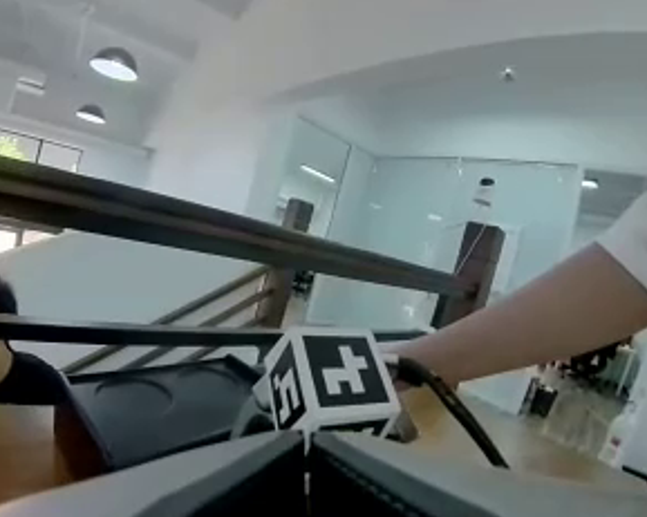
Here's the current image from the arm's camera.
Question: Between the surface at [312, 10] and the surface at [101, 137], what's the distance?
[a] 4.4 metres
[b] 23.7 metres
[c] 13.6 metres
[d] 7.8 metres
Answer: [a]

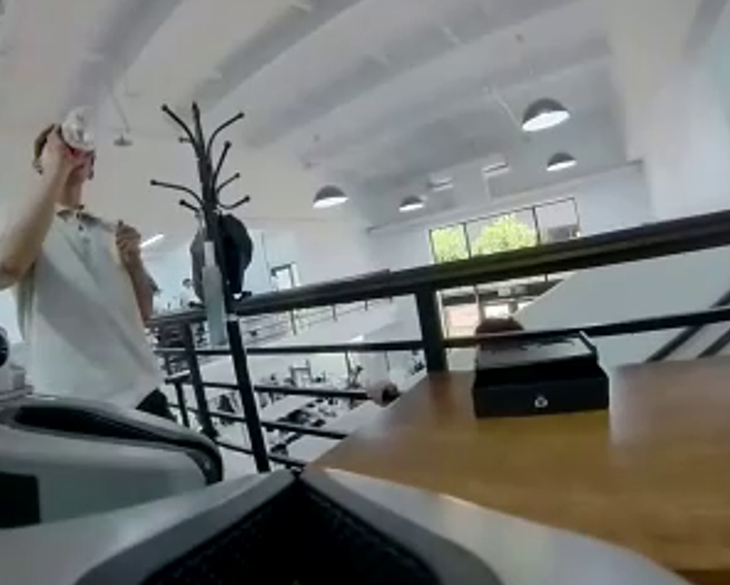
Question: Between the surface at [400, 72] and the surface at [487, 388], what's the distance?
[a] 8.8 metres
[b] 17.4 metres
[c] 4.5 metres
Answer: [c]

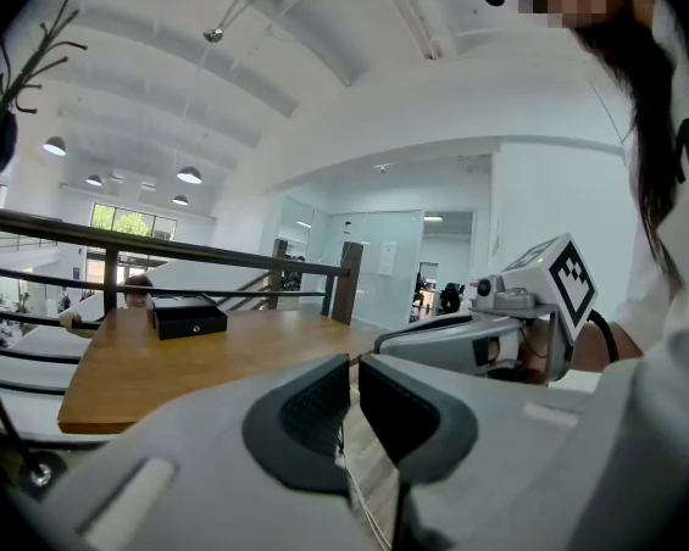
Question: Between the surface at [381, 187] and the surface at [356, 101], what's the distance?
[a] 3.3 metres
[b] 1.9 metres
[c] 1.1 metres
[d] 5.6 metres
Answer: [b]

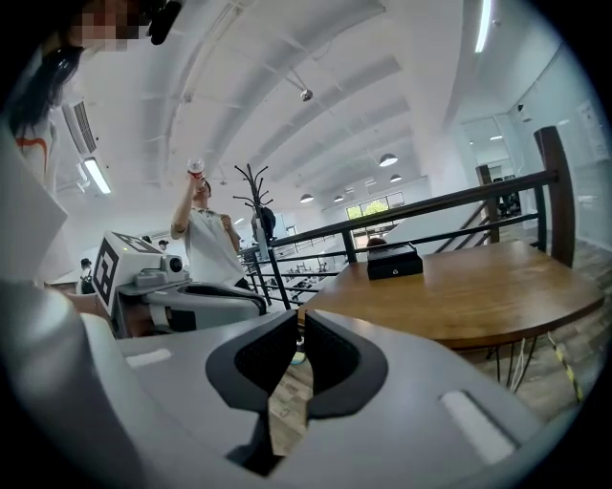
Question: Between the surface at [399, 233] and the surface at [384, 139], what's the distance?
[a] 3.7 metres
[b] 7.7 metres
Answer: [a]

